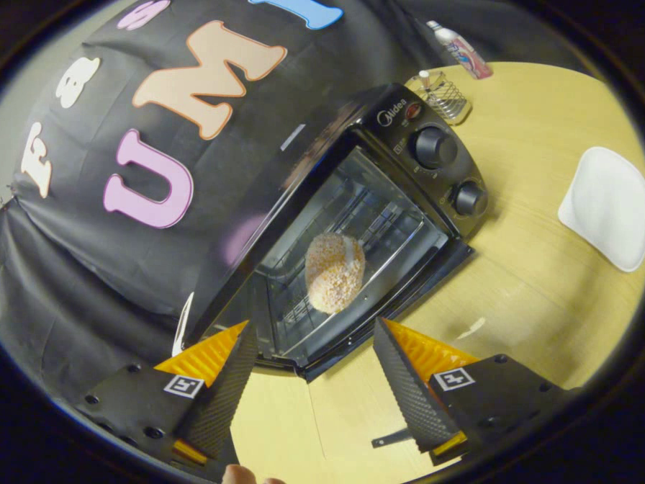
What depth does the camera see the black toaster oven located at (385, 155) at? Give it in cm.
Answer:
The camera sees the black toaster oven located at (385, 155) at a depth of 15.0 centimeters.
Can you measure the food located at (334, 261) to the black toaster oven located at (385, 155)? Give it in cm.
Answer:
The actual distance between the food located at (334, 261) and the black toaster oven located at (385, 155) is close to 10.6 centimeters.
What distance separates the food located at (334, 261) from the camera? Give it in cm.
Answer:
In this image, the depth of the food located at (334, 261) is roughly 19.8 centimeters.
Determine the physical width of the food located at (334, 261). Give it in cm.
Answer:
Measured across, the food located at (334, 261) comes to 5.0 centimeters.
